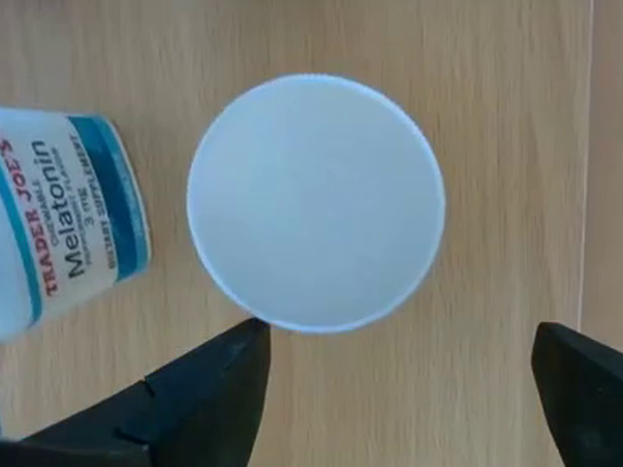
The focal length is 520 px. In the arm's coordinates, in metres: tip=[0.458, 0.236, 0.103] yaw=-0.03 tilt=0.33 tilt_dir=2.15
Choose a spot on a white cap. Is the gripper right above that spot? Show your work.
White cap: at (317, 202)
Going straight down, the gripper lands at: (424, 299)
Error right in the picture ≈ -0.016 m
Error up in the picture ≈ 0.031 m
Picture right, in the arm's axes = (cos(yaw), sin(yaw)) = (cos(-0.03), sin(-0.03)) = (1.000, -0.030)
Picture up, in the arm's axes = (-sin(yaw), cos(yaw)) = (0.030, 1.000)
Move = error right × picture right + error up × picture up = -0.016 × (1.000, -0.030) + 0.031 × (0.030, 1.000) = (-0.015, 0.031) m
Target = tip + move = (0.458, 0.236) + (-0.015, 0.031) = (0.443, 0.267) m
Length of the move = √((-0.015)² + 0.031²) = 0.034 m
Lined up (within 0.02 m)? 0.034 ≥ 0.02, so no
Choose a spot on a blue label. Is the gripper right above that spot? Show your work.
Blue label: at (65, 205)
Going straight down, the gripper lands at: (424, 299)
Error right in the picture ≈ -0.082 m
Error up in the picture ≈ 0.031 m
Picture right, in the arm's axes = (cos(yaw), sin(yaw)) = (cos(-0.03), sin(-0.03)) = (1.000, -0.030)
Picture up, in the arm's axes = (-sin(yaw), cos(yaw)) = (0.030, 1.000)
Move = error right × picture right + error up × picture up = -0.082 × (1.000, -0.030) + 0.031 × (0.030, 1.000) = (-0.081, 0.033) m
Target = tip + move = (0.458, 0.236) + (-0.081, 0.033) = (0.377, 0.269) m
Length of the move = √((-0.081)² + 0.033²) = 0.087 m
Lined up (within 0.02 m)? 0.087 ≥ 0.02, so no
